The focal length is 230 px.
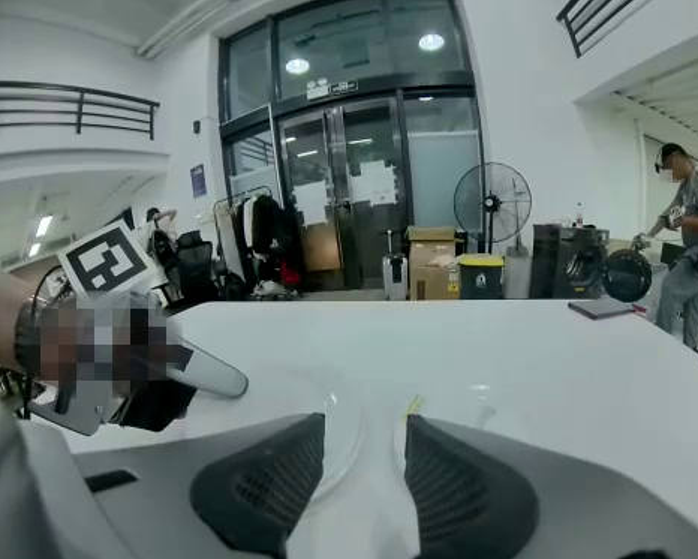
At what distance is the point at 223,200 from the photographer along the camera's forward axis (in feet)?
10.148

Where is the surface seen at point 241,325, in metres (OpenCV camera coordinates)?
(-0.240, 0.099, 0.476)

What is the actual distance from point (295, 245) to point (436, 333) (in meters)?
2.946

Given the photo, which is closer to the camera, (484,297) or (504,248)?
(484,297)

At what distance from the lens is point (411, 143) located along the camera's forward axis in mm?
2551

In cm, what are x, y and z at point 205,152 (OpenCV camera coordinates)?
(-208.5, -188.3, 285.4)

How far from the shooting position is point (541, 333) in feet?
0.908

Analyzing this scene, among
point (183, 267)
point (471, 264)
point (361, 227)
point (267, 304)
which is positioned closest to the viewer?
point (267, 304)

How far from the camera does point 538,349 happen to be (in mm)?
241

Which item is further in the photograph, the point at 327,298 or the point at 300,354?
the point at 327,298

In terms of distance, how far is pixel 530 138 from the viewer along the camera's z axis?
1.860 meters

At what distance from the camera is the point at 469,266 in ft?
6.067

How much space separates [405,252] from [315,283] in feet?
4.527

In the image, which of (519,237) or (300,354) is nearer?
(300,354)

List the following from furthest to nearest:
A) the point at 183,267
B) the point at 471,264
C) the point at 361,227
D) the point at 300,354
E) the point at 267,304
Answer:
1. the point at 361,227
2. the point at 183,267
3. the point at 471,264
4. the point at 267,304
5. the point at 300,354

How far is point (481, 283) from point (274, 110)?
3.351 m

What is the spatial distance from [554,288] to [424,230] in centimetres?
141.0

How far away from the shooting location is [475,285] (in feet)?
6.091

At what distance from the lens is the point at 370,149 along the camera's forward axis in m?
2.664

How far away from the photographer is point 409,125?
2.495m

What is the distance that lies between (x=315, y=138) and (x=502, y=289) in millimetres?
2981

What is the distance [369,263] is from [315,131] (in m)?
1.903

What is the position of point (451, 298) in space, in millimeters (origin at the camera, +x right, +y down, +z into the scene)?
(970, 172, 2006)
